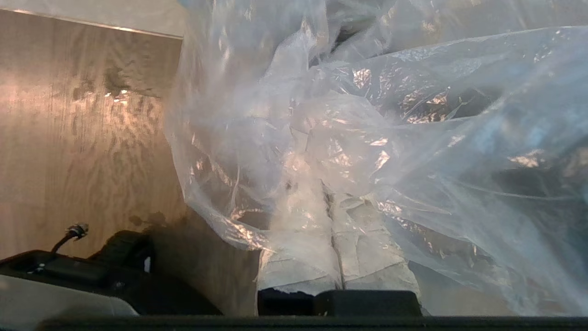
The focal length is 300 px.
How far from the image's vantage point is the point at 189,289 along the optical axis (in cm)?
64.7

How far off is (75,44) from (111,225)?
1.405 ft

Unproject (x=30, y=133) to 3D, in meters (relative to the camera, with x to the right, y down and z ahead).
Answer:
(-0.627, -0.080, 0.699)

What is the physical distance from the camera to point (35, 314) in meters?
0.458

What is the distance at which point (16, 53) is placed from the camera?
2.225ft

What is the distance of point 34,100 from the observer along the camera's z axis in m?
0.689

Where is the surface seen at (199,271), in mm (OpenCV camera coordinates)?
(-230, 252, 715)

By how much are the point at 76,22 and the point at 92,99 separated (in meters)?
0.174

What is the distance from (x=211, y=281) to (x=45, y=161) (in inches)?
19.40

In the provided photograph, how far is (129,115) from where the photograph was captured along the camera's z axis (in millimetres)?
678

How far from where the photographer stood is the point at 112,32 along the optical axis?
65.9 centimetres

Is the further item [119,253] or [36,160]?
[36,160]

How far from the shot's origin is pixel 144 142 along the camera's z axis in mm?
684

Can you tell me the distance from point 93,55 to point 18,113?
0.765 ft

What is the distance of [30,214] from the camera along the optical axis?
729 mm

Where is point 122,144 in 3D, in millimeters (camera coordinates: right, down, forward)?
(-401, -52, 688)

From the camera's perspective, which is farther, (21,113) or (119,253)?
(21,113)

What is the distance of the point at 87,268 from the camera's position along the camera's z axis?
49.3 cm

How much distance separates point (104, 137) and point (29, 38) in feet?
0.906

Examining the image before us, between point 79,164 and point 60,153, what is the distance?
5.2 centimetres

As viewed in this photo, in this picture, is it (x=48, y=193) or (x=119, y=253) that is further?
(x=48, y=193)
